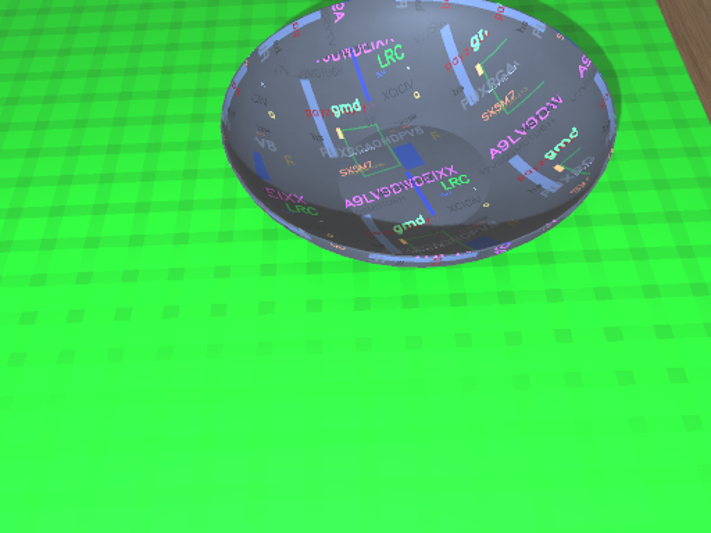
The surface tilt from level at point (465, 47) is 43 degrees.
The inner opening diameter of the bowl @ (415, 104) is 21.4 cm.
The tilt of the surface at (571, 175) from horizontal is 43 degrees.
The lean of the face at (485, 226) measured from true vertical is 59 degrees.
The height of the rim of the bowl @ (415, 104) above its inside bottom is 5.7 cm.
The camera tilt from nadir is 38 degrees.
